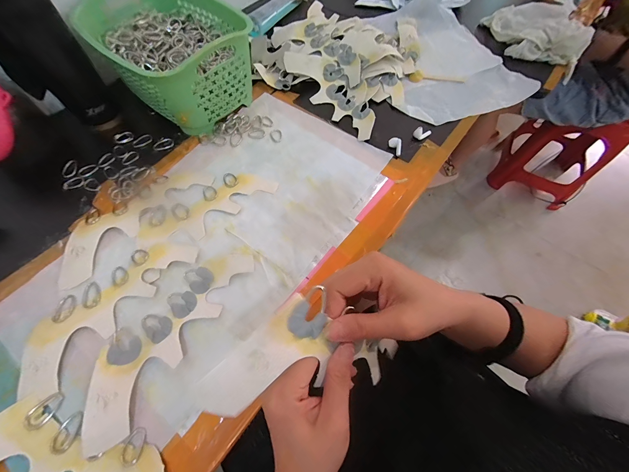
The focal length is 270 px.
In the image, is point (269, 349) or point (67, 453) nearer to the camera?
point (269, 349)

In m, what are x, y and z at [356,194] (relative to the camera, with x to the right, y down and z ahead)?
(0.062, -0.061, 0.399)

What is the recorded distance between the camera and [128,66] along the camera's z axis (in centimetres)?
35.3

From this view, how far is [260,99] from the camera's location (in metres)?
0.496

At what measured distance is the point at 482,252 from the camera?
44.34 inches

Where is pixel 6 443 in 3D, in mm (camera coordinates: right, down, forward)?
(-299, 202, 261)

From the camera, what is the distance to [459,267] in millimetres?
1144

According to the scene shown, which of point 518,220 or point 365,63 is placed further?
point 518,220

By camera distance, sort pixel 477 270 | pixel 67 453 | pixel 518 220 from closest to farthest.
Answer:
pixel 67 453, pixel 477 270, pixel 518 220

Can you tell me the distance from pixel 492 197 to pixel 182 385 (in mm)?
1480

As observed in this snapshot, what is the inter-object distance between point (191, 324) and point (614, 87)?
1.384 m

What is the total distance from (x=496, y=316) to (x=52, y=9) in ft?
2.129

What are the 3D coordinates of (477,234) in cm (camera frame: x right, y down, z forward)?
(68.1, -0.7, 112.7)

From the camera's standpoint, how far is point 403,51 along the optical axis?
0.553 m

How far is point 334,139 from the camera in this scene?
0.454m

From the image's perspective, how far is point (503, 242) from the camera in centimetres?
115.2

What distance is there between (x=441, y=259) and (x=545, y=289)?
44.2cm

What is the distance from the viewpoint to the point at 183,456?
0.263 metres

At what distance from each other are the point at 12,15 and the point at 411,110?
56.1 centimetres

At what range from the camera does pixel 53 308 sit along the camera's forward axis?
0.323 m

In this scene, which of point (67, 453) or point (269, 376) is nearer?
point (269, 376)

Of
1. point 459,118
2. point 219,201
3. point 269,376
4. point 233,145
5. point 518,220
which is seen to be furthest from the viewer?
point 518,220

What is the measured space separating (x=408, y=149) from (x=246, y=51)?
300 mm
